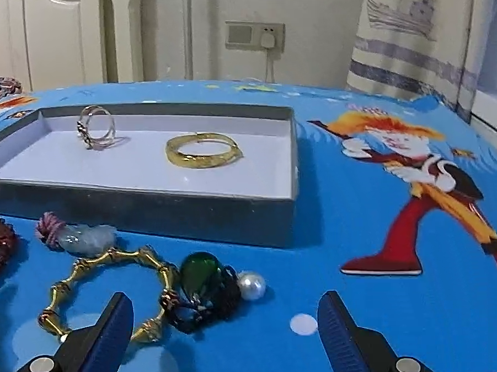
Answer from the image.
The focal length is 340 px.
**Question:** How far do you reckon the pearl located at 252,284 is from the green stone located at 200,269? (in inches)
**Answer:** The distance is about 1.1 inches.

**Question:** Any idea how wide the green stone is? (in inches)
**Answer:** Something like 0.8 inches.

